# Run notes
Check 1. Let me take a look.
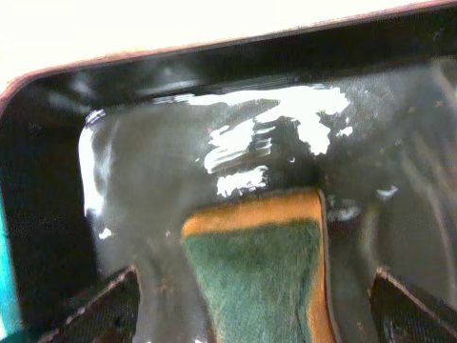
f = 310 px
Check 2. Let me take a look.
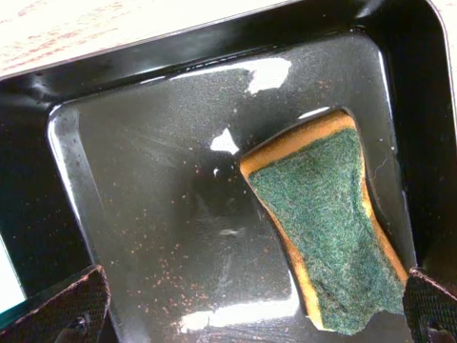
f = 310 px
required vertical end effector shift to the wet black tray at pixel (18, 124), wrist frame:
1.3 in up.
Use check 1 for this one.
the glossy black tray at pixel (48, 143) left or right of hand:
Left.
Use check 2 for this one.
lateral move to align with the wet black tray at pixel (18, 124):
4.2 in to the left.
